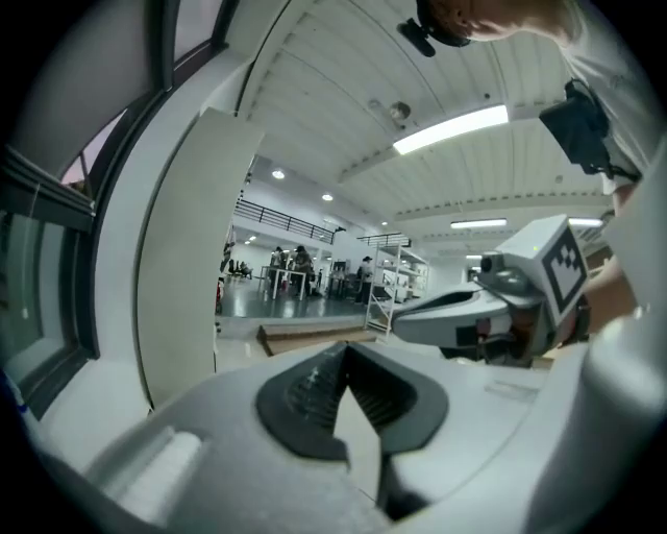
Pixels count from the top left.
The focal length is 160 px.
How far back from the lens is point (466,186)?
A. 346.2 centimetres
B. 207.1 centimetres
B. 207.1 centimetres
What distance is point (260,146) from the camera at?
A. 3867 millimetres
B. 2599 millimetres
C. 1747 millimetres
C. 1747 millimetres
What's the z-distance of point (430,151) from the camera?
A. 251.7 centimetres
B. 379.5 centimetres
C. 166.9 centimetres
C. 166.9 centimetres
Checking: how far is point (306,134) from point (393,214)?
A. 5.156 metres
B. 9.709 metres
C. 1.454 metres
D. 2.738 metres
D. 2.738 metres
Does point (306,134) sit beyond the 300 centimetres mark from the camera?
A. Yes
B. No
B. No
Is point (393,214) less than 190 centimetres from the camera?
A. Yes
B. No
B. No
